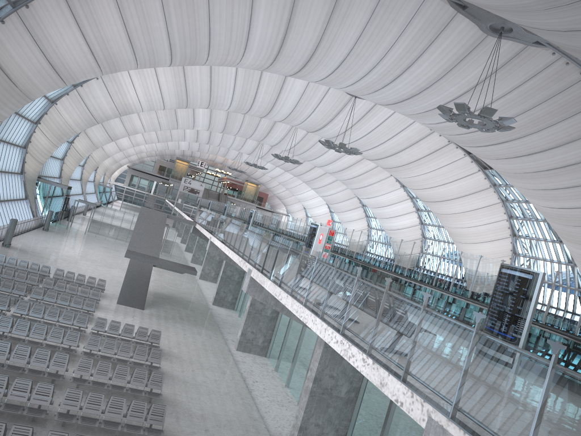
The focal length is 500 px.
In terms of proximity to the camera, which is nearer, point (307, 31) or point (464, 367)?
point (464, 367)

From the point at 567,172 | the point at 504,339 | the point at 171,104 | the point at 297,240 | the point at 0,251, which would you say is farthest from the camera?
the point at 171,104

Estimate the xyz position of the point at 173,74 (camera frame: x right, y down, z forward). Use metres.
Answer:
(-9.89, -12.14, 42.49)

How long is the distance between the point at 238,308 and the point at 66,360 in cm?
1918

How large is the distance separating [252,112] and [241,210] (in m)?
10.5

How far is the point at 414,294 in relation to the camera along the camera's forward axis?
6025mm

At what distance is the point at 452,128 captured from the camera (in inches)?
1430

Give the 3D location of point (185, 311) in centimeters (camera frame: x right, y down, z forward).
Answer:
(-608, 542, 2907)

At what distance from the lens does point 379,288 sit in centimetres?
689

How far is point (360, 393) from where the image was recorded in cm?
1525

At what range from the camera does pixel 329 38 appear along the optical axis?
1111 inches

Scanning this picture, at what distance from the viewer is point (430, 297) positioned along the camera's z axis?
5699 mm

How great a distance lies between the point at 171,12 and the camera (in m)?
25.6

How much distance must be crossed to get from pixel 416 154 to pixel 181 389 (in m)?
38.6

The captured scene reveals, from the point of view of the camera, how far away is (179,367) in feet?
63.6

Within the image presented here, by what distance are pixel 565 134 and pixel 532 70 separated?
19.8 feet

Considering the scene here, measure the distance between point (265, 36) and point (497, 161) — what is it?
20904 millimetres

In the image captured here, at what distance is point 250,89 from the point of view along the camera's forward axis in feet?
148

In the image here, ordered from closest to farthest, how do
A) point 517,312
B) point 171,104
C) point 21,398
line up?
1. point 517,312
2. point 21,398
3. point 171,104

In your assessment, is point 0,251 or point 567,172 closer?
point 0,251

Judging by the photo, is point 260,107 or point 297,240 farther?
point 260,107

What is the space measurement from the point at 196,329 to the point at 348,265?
19307 millimetres

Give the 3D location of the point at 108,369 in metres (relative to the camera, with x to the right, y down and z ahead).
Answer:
(-5.45, 4.53, 15.09)
